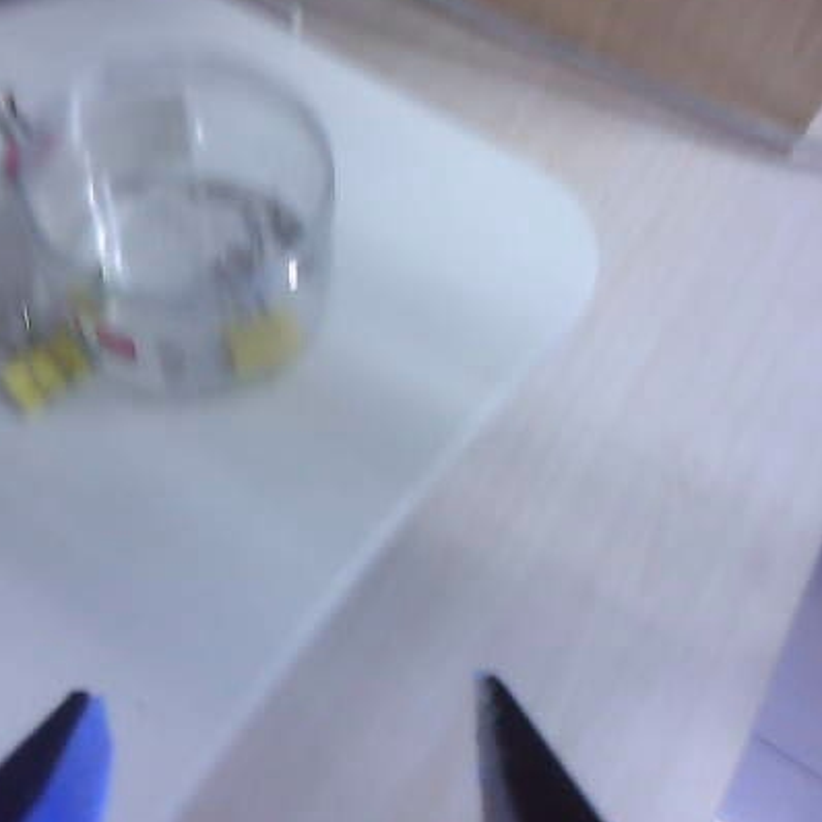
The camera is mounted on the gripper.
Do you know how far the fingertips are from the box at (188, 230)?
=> Something like 28.5 centimeters.
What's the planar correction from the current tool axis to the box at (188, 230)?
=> Move the gripper 6.8 centimeters left and 6.0 centimeters down.
